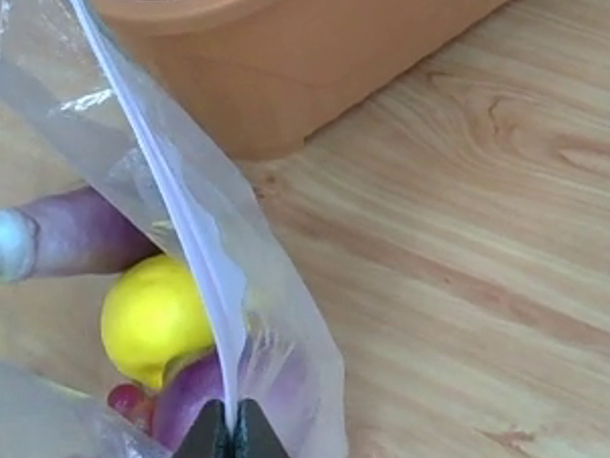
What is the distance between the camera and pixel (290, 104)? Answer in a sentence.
In this image, the depth of pixel (290, 104) is roughly 0.405m.

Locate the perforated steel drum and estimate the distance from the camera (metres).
This photo doesn't show any perforated steel drum.

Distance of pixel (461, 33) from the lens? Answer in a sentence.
The scene depth at pixel (461, 33) is 0.481m.

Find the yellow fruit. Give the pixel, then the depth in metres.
(150, 319), 0.366m

